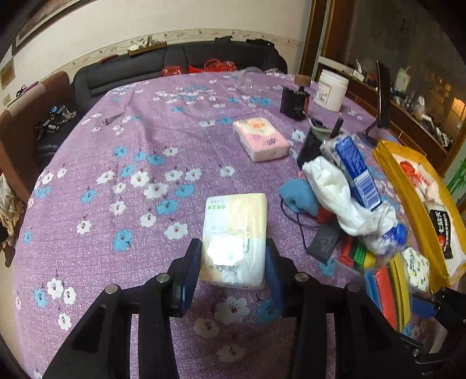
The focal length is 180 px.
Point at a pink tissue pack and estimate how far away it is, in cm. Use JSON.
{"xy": [261, 140], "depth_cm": 22.2}
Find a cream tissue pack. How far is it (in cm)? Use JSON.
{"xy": [236, 236], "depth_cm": 11.5}
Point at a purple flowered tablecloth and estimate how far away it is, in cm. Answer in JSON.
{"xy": [116, 175], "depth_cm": 19.4}
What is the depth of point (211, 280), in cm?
10.6
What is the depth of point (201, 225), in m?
0.165
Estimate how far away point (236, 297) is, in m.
0.125
